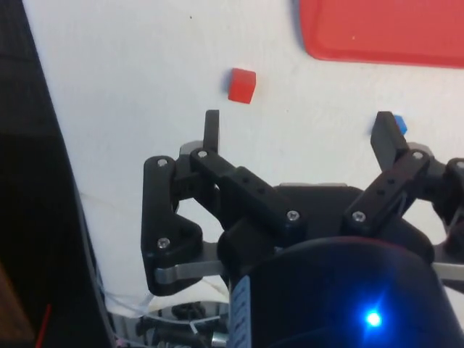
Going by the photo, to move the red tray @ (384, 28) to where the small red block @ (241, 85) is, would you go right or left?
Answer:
left
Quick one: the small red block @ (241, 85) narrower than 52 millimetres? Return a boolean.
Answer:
true
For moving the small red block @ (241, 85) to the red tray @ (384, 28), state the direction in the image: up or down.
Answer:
up
